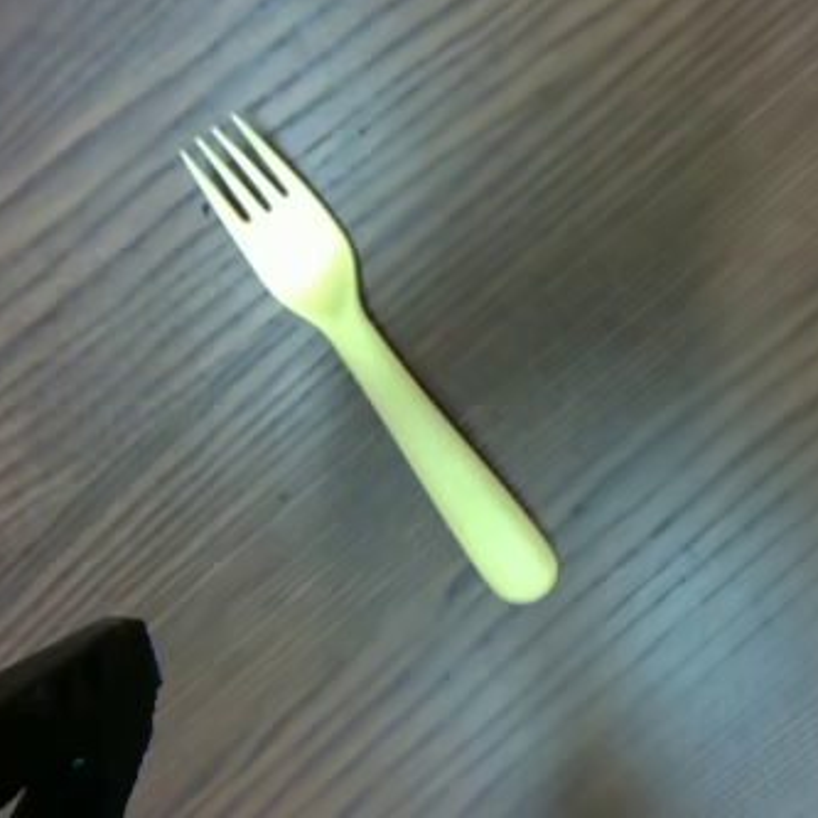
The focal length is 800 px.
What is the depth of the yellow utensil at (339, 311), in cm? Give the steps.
Real span: about 16.0 cm
Edge pixels: (217, 128), (532, 600)
Span in pixels = sqrt((532 - 217)^2 + (600 - 128)^2) = 567 px
Distance from the camera = focal length * real span / span in pixels = 800 * 16.0 / 567 = 22.6 cm
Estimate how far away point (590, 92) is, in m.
0.216
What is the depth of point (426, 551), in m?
0.242
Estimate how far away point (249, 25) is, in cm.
20.3
